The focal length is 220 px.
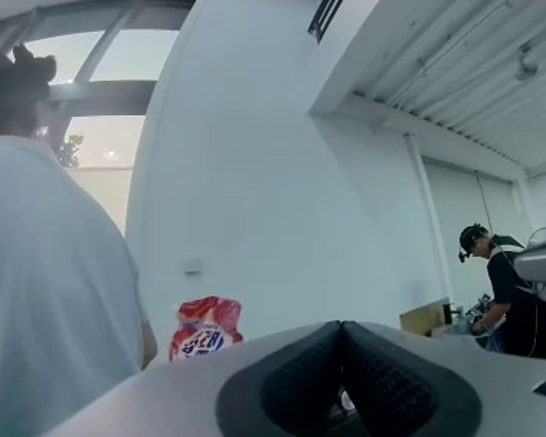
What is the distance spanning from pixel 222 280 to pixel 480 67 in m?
2.753

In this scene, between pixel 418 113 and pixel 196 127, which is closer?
pixel 196 127

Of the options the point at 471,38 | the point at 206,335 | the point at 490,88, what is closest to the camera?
the point at 206,335

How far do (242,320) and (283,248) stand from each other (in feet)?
1.600

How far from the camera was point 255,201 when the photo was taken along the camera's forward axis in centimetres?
141.4

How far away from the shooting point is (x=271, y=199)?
1440 mm

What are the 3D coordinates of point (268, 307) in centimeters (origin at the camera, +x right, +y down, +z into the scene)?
(-4.1, 52.4, 125.4)

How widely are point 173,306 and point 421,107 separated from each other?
2808 mm

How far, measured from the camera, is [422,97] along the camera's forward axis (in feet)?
5.594

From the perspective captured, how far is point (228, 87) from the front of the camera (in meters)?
1.602

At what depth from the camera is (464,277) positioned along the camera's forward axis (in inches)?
74.20

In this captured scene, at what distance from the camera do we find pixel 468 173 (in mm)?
2508

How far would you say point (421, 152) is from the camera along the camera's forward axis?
2.179 m

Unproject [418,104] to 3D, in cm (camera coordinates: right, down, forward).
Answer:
(149.2, -126.6, 181.9)

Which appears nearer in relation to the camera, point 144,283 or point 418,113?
point 144,283

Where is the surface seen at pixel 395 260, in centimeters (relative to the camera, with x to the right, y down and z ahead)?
(96.4, 34.7, 153.3)

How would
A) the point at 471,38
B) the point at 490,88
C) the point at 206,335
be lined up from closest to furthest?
1. the point at 206,335
2. the point at 471,38
3. the point at 490,88

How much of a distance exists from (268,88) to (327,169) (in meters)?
0.849

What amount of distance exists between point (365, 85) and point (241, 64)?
1121 millimetres

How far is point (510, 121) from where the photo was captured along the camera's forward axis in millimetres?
1717

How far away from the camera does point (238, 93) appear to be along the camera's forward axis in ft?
5.272

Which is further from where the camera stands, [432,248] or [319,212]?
[432,248]

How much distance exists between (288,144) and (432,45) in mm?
1451
